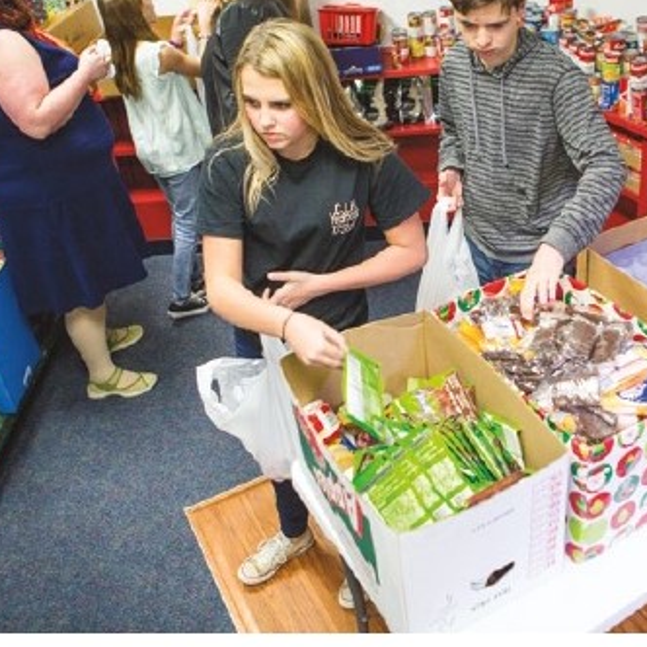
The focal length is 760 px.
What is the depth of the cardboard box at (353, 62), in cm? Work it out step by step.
Endpoints: (334, 63), (384, 57)
Actual size ≈ 25.8 cm
Size in pixels = √((384 − 334)² + (63 − 57)²) = 50 px
Distance from the camera = focal length × actual size ÷ size in pixels = 760 × 25.8 ÷ 50 = 392.2 cm
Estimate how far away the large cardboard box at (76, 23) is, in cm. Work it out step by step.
Endpoints: (48, 33), (96, 6)
Actual size ≈ 25.4 cm
Size in pixels = √((96 − 48)² + (33 − 6)²) = 55 px
Distance from the camera = focal length × actual size ÷ size in pixels = 760 × 25.4 ÷ 55 = 351.0 cm
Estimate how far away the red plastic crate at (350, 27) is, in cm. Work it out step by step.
Endpoints: (318, 25), (380, 25)
Actual size ≈ 33.0 cm
Size in pixels = 380 − 318 = 62 px
Distance from the camera = focal length × actual size ÷ size in pixels = 760 × 33.0 ÷ 62 = 404.5 cm
